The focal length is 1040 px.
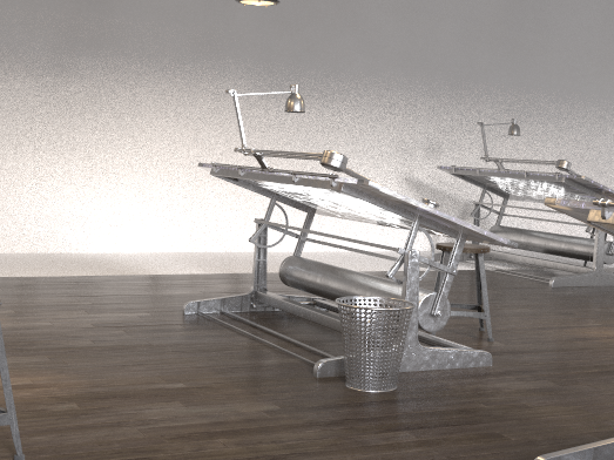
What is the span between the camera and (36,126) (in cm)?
904

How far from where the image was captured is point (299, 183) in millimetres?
5132

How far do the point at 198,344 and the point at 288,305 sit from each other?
2.70 feet

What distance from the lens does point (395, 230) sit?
35.5ft

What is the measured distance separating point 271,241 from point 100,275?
260 centimetres

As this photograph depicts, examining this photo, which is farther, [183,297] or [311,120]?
[311,120]

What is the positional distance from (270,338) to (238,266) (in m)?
3.23

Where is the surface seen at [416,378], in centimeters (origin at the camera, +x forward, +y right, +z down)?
(482, 50, 68)

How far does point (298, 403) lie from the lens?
4.26m

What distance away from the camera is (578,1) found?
38.1 feet

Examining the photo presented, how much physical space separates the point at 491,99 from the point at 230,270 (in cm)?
412

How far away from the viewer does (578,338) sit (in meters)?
6.10

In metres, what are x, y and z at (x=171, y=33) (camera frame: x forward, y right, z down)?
(9.51, -1.24, -1.81)

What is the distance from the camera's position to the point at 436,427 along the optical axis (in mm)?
3986

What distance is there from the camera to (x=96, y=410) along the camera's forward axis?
13.1ft

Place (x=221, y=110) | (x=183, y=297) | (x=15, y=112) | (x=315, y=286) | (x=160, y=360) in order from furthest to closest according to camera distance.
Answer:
(x=221, y=110) > (x=15, y=112) > (x=183, y=297) > (x=315, y=286) > (x=160, y=360)

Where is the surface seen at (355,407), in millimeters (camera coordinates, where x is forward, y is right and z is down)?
(4224, 194, 717)

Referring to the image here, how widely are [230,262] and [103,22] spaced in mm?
2420

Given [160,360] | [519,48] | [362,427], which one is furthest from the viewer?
[519,48]

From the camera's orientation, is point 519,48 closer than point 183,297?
No

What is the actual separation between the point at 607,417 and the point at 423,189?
674 cm

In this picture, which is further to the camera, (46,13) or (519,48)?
(519,48)

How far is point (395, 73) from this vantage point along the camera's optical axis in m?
10.6
